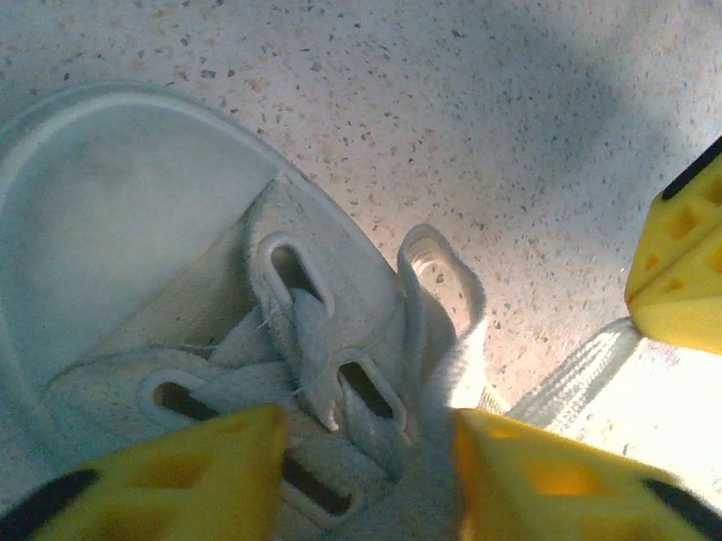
Depth-wise, which is further back, the spot at (415, 134) or the spot at (25, 18)? Answer in a sentence.
Answer: The spot at (415, 134) is the farther one.
The spot at (255, 180) or the spot at (368, 186), farther from camera? Tell me briefly.
Answer: The spot at (368, 186), I'd say.
Along the optical axis, what's the offset from the spot at (63, 444) to the spot at (439, 292) (centimetres)? Tell me briefly.
Answer: Just about 9.1cm.
Range to the spot at (115, 493) (centimetres)? Tell me briefly.
Answer: Looks like 6.0cm.
distance from the spot at (415, 134) to the spot at (63, 444) (centimetres)? Answer in a sentence.
Answer: That's roughly 15.4cm.
